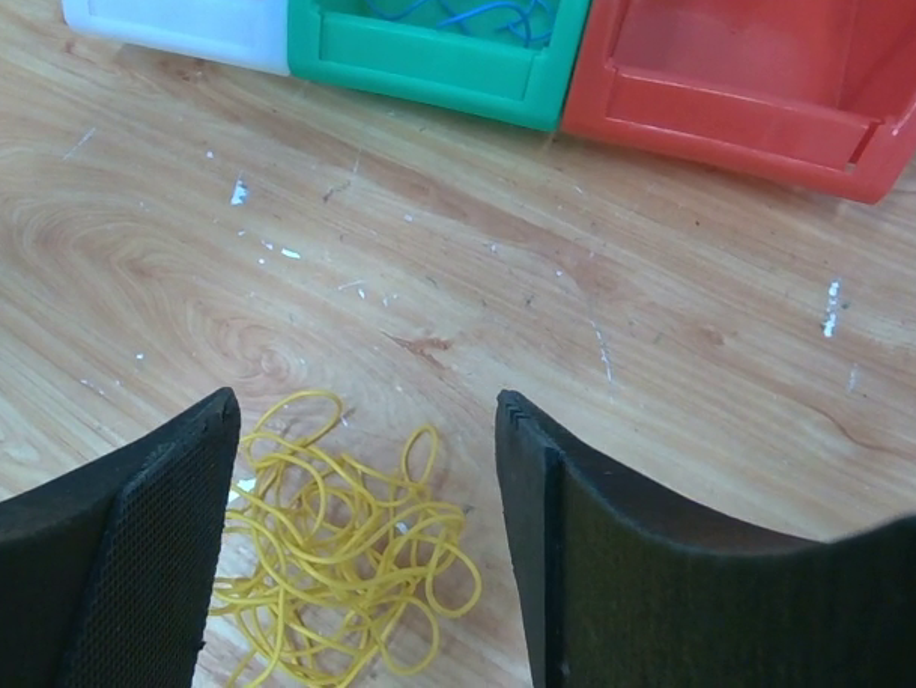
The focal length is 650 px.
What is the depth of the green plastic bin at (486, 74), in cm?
27.2
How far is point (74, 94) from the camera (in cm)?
33.5
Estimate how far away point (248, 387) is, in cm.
26.8
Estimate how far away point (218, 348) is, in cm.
27.6
